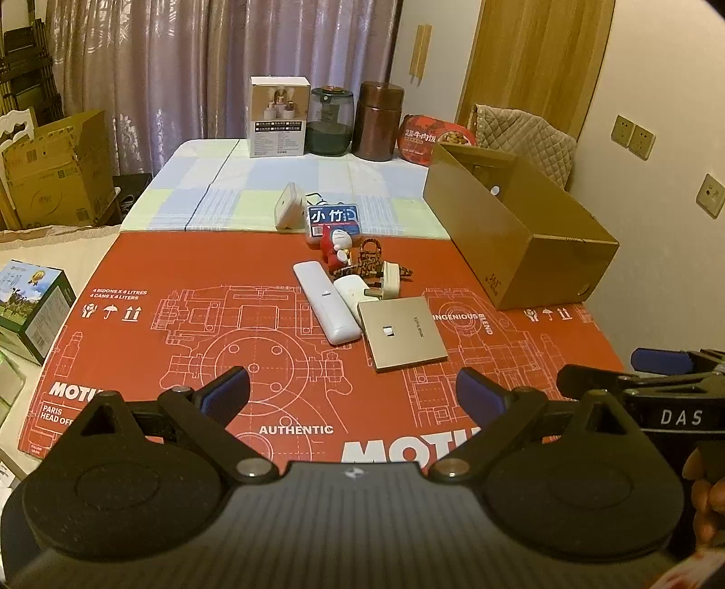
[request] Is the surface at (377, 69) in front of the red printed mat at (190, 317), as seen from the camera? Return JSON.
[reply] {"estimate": false}
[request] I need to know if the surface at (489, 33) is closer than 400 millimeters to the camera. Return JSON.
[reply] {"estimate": false}
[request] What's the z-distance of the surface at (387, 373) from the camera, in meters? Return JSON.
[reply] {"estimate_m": 0.357}
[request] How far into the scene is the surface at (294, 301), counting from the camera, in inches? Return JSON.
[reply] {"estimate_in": 16.5}
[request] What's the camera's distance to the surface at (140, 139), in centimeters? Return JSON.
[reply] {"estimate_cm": 140.9}
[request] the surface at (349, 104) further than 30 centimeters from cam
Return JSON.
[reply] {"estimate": true}
